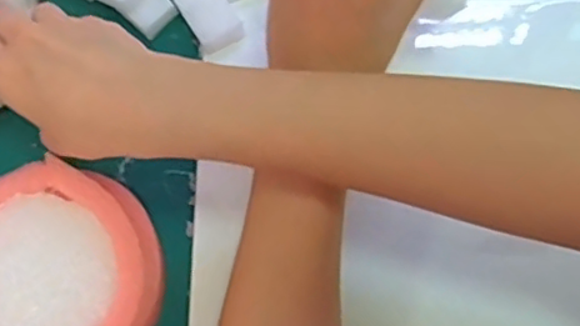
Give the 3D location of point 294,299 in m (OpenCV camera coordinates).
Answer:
(0.002, 0.056, 0.300)

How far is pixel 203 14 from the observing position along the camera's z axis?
1.322 feet

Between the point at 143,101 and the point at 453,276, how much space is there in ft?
0.567

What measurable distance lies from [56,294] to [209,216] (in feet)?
0.285

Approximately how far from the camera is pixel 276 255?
302 mm

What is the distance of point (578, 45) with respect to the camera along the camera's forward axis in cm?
42.3

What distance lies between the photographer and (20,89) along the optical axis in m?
0.316

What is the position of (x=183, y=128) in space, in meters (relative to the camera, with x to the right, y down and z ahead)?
(-0.042, -0.014, 0.281)

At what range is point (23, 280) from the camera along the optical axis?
1.050ft

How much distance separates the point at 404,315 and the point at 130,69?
172 mm

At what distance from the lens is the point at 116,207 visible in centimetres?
32.5

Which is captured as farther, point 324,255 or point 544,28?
point 544,28

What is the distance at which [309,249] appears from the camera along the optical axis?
0.304m

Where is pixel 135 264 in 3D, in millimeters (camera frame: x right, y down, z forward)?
(-69, 45, 322)

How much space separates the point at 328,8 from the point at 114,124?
0.317ft

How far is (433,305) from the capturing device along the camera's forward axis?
351 mm

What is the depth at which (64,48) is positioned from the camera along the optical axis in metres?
0.310

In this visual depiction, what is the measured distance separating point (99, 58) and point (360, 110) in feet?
0.366
